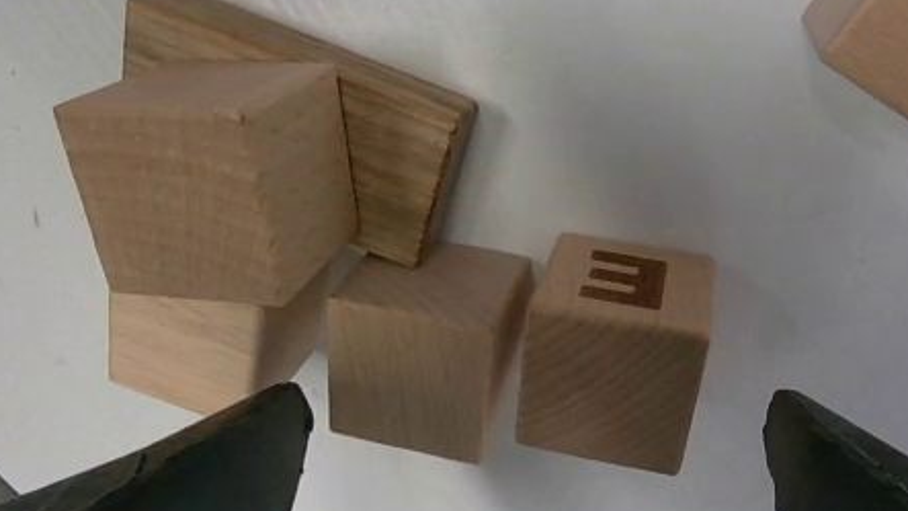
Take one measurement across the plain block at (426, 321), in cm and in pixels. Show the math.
Actual span ≈ 3.9 cm
Endpoints: (397, 447), (444, 245)
Apparent span = √((444 − 397)² + (447 − 245)²) = 207 px
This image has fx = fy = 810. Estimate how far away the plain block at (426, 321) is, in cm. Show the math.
Distance = focal length × actual span ÷ apparent span = 810 × 3.9 ÷ 207 = 15.3 cm
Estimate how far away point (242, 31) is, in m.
0.135
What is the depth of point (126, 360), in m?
0.151
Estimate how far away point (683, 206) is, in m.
0.149
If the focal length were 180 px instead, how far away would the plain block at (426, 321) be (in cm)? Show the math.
Distance = focal length × actual span ÷ apparent span = 180 × 3.9 ÷ 207 = 3.4 cm
